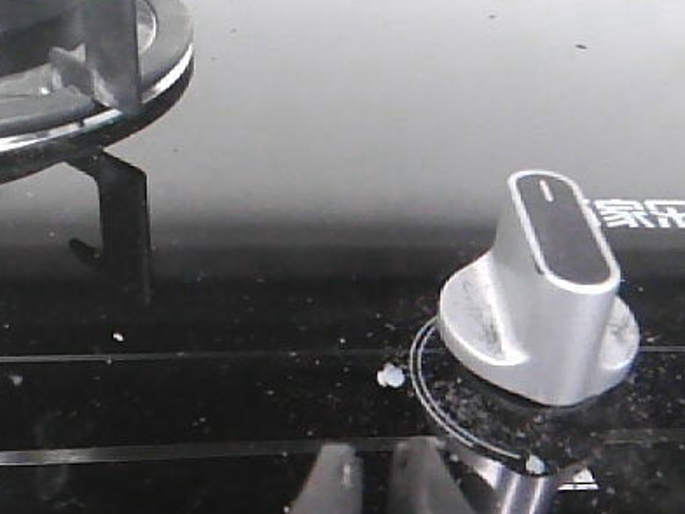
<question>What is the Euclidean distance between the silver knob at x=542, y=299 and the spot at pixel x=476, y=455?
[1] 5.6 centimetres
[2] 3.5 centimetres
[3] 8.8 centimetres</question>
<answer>[2]</answer>
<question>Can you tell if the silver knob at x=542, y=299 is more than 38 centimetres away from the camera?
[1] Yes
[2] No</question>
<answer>[2]</answer>
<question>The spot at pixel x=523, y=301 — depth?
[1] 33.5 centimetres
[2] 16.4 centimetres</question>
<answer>[2]</answer>
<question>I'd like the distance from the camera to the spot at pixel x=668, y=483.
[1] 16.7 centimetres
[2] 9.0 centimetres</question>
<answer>[1]</answer>
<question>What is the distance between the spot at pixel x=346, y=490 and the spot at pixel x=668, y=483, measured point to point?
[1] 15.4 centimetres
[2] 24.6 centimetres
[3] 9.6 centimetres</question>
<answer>[3]</answer>
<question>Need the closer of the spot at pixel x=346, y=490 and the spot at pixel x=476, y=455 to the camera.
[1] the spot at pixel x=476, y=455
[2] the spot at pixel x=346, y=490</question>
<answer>[2]</answer>
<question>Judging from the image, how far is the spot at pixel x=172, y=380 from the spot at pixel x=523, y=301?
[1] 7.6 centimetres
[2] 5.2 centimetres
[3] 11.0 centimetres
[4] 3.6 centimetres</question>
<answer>[1]</answer>
